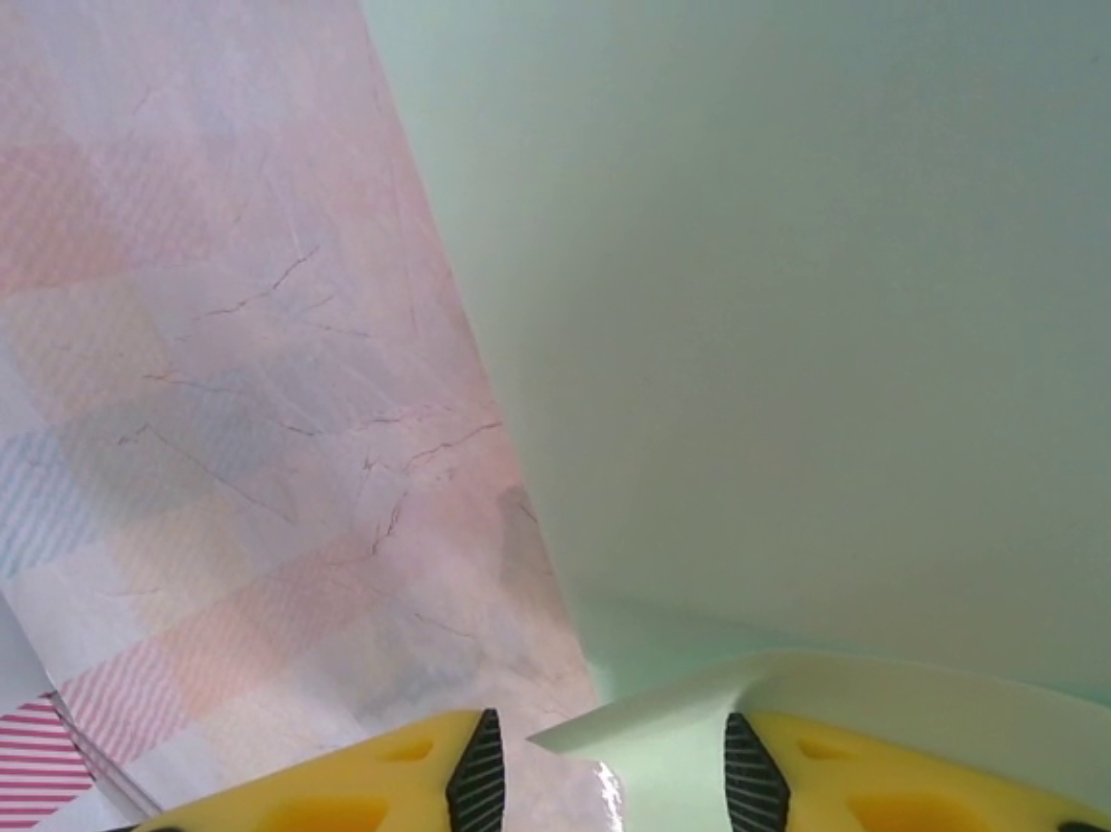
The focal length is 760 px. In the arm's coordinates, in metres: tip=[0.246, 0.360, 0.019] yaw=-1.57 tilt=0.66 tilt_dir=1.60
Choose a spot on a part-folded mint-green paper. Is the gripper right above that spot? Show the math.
Part-folded mint-green paper: pixel (841, 286)
Where the gripper would land: (656, 705)
Error right in the image ≈ 0.018 m
Error up in the image ≈ 0.058 m
Image right, in the arm's axes = (cos(yaw), sin(yaw)) = (cos(-1.57), sin(-1.57)) = (0.001, -1.000)
Image up, in the arm's axes = (-sin(yaw), cos(yaw)) = (1.000, 0.001)
Move = error right × image right + error up × image up = 0.018 × (0.001, -1.000) + 0.058 × (1.000, 0.001) = (0.058, -0.018) m
Goal = tip + move = (0.246, 0.360) + (0.058, -0.018) = (0.304, 0.342) m
Length of the move = √(0.058² + (-0.018)²) = 0.061 m
Lined up (within 0.02 m)? 0.061 ≥ 0.02, so no
